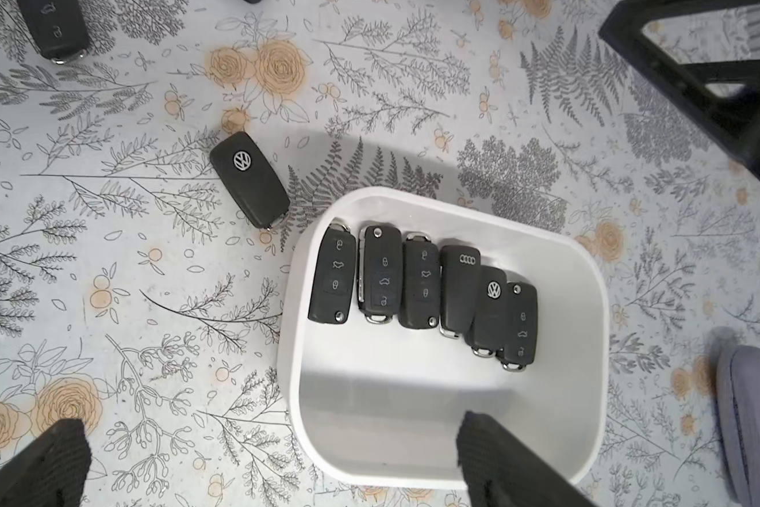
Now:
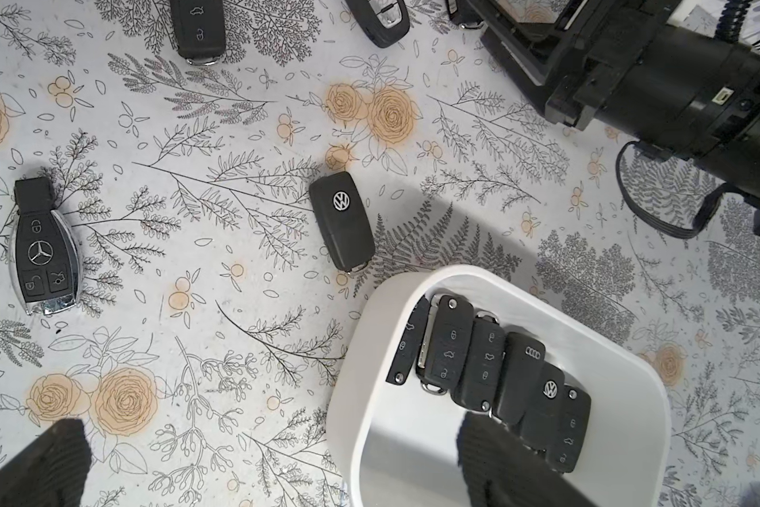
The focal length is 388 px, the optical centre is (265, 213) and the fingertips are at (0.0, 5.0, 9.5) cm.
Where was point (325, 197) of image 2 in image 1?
[225, 161]
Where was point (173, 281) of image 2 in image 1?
[90, 281]
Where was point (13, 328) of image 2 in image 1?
out of view
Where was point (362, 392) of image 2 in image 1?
[292, 338]
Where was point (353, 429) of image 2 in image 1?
[288, 373]
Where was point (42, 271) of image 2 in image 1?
out of view
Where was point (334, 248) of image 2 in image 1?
[247, 208]
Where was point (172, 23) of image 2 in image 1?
[28, 27]
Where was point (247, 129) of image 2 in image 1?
[134, 115]
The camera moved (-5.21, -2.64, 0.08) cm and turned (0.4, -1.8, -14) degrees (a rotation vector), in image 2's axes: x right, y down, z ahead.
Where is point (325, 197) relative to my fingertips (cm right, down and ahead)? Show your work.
Same point in image 1: (225, 161)
Lens distortion: small
With the camera's turn undone = (225, 161) rotated by (-0.4, 1.8, 14) degrees = (251, 157)
Parallax in x = 251 − 325 = -74 px
Pixels from centre = 251 − 265 = -14 px
Depth = (focal length × move right − pixels from centre × move ahead) / parallax = (388 × (-5.21) − (-14) × 0.08) / (-74) = (-2021.48 − (-1.12)) / (-74) = -2020.36 / (-74) = 27.3 cm
Right of the camera = (x − centre x) × depth / focal length = (325 − 265) × 27.3 / 388 = 4.2 cm
Down from the camera = (y − centre y) × depth / focal length = (197 − 213) × 27.3 / 388 = -1.1 cm
Offset = (right, down, depth) − fingertips = (4.2, -1.1, 27.3) − (0.0, 5.0, 9.5) = (4.2, -6.1, 17.8) cm
Would the fingertips close on that exact spot? no
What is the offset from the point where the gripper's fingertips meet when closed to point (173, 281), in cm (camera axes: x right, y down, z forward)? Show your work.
Same point in image 1: (90, 281)
Lens distortion: small
With the camera's turn undone = (90, 281) rotated by (-0.4, 1.8, 14) degrees = (93, 240)
Parallax in x = 93 − 173 = -80 px
Pixels from centre = 93 − 265 = -172 px
Depth = (focal length × move right − pixels from centre × move ahead) / parallax = (388 × (-5.21) − (-172) × 0.08) / (-80) = (-2021.48 − (-13.76)) / (-80) = -2007.72 / (-80) = 25.1 cm
Right of the camera ≈ -6.0 cm
Down from the camera ≈ 4.1 cm
Offset = (right, down, depth) − fingertips = (-6.0, 4.1, 25.1) − (0.0, 5.0, 9.5) = (-6.0, -0.9, 15.6) cm
Would the fingertips close on that exact spot? no
